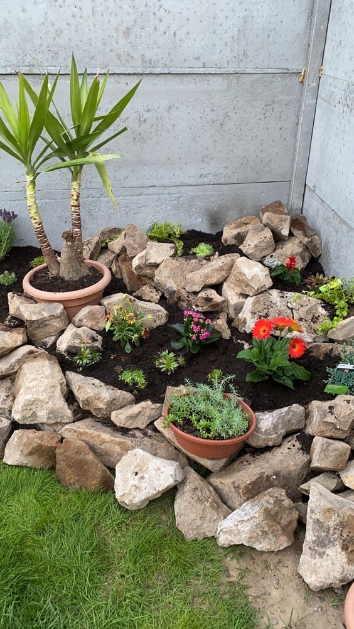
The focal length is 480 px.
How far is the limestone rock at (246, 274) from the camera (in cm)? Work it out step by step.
Edge pixels: (232, 268), (271, 287)
Actual size: about 33.1 cm
Apparent size = sqrt((271 - 232)^2 + (287 - 268)^2) = 43 px
Distance from the camera = focal length * actual size / apparent size = 480 * 33.1 / 43 = 369.5 cm
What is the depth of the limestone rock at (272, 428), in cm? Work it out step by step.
Edge pixels: (249, 437), (304, 425)
Actual size: about 32.6 cm
Apparent size = sqrt((304 - 249)^2 + (437 - 425)^2) = 56 px
Distance from the camera = focal length * actual size / apparent size = 480 * 32.6 / 56 = 279.4 cm
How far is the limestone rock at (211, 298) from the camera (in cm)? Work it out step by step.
Edge pixels: (192, 303), (226, 303)
Actual size: about 25.7 cm
Apparent size = 226 - 192 = 34 px
Distance from the camera = focal length * actual size / apparent size = 480 * 25.7 / 34 = 362.8 cm
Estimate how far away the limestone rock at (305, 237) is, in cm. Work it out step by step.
Edge pixels: (291, 217), (321, 254)
Actual size: about 41.9 cm
Apparent size = sqrt((321 - 291)^2 + (254 - 217)^2) = 48 px
Distance from the camera = focal length * actual size / apparent size = 480 * 41.9 / 48 = 419.0 cm
